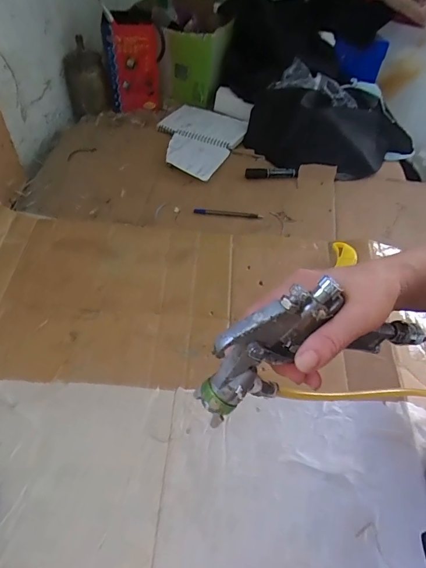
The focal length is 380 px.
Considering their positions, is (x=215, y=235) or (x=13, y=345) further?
(x=215, y=235)

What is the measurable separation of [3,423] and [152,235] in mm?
385

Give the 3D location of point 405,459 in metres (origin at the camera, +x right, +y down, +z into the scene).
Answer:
(0.254, 0.231, 0.506)

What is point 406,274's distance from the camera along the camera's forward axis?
297 millimetres

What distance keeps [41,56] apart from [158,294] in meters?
0.558

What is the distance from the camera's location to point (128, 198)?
0.772m

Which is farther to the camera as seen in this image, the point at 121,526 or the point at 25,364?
the point at 25,364

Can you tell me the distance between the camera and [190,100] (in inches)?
39.14

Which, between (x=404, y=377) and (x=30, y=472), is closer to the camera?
(x=30, y=472)

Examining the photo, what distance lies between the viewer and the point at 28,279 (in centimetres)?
63.5

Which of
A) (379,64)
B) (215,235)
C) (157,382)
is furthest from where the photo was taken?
(379,64)

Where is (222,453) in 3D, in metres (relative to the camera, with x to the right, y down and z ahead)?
(0.012, 0.219, 0.497)

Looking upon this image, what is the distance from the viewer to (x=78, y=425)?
503 mm

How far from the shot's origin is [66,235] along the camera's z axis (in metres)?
0.686

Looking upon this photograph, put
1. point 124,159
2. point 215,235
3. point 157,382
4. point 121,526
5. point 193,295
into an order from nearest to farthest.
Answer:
point 121,526 < point 157,382 < point 193,295 < point 215,235 < point 124,159

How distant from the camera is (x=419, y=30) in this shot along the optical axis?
3.641ft

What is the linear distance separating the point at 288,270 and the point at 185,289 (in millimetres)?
182

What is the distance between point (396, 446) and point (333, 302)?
13.99 inches

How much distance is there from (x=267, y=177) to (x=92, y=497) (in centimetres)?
66.5

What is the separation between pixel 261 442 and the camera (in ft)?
1.666

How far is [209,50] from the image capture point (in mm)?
867

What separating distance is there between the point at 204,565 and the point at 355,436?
248 mm

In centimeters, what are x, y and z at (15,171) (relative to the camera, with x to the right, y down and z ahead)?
(-36.9, -21.0, 71.8)
